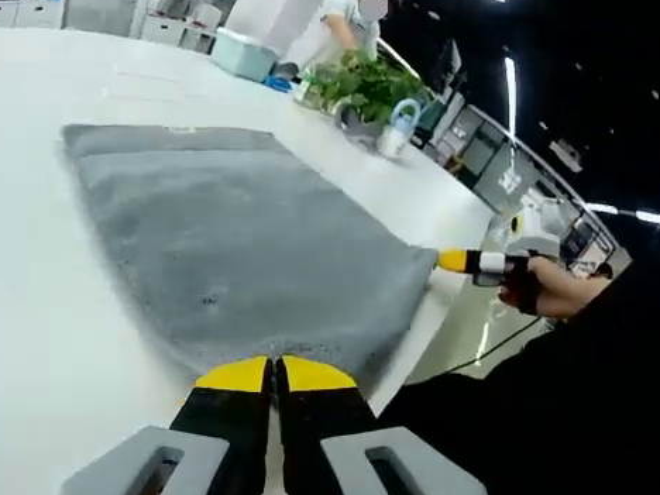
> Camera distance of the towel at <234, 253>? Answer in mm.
I'd estimate 220 millimeters.
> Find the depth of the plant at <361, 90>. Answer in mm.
Maybe 842 millimeters.
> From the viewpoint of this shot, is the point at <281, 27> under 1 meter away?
No
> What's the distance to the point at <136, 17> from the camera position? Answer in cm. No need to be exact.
Its depth is about 70 centimeters.
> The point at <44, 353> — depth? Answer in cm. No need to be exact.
I'd say 9 centimeters.
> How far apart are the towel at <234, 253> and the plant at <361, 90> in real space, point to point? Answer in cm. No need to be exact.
Around 81 centimeters.
